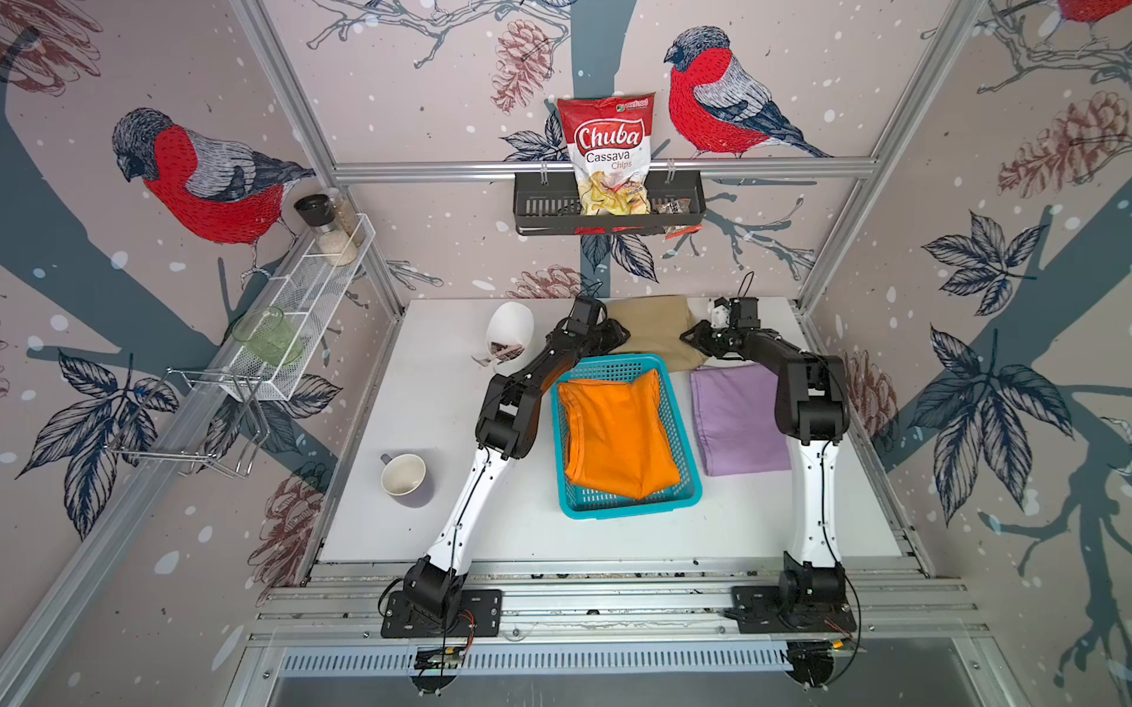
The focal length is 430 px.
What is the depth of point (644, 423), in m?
0.918
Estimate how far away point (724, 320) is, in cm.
105.9
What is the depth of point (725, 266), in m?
1.220
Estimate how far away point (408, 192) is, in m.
1.021
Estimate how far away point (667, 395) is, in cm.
92.8
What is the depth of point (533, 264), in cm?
119.4
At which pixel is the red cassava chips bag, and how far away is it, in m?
(611, 171), 0.854 m
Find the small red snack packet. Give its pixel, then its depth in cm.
(692, 228), 92.1 cm
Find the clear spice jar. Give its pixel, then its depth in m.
(348, 217), 0.871 m
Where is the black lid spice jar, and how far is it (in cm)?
(336, 249), 84.4 cm
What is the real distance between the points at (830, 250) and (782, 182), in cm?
24.0
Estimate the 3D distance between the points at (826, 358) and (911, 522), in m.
0.499
